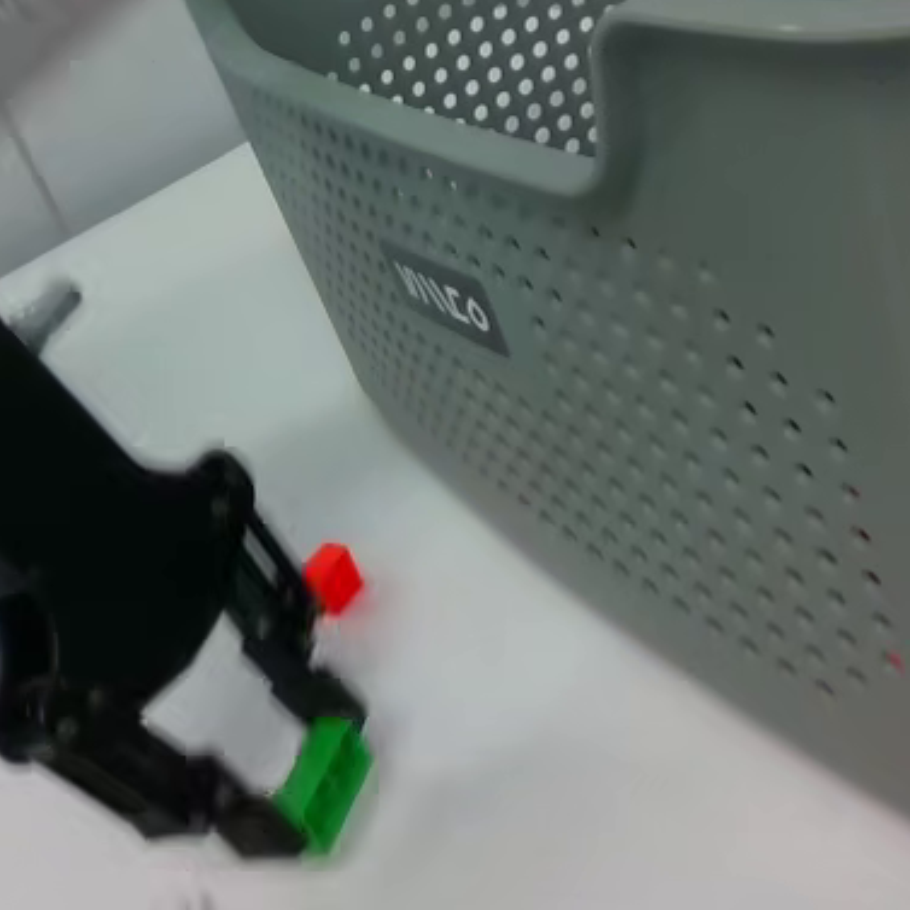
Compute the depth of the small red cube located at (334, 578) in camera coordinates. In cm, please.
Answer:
41.9 cm.
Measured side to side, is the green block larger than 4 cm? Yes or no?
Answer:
No.
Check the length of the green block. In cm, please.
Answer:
2.8 cm.
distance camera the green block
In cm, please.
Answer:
34.3 cm.
